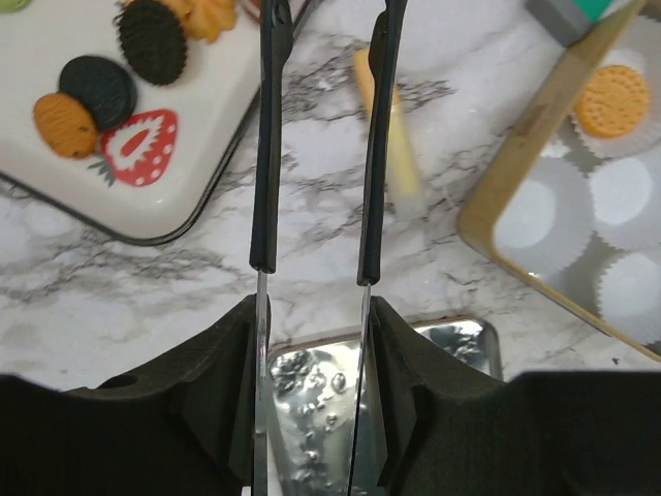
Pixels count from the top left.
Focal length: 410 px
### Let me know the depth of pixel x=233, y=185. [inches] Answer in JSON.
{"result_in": 11.3}

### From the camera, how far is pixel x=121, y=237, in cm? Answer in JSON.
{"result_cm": 27.0}

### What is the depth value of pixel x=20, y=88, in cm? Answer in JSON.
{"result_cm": 26.4}

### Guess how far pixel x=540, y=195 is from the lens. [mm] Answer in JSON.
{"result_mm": 294}

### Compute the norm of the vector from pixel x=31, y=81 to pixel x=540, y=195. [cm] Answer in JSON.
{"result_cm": 35.9}

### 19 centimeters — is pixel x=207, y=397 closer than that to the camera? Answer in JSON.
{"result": true}

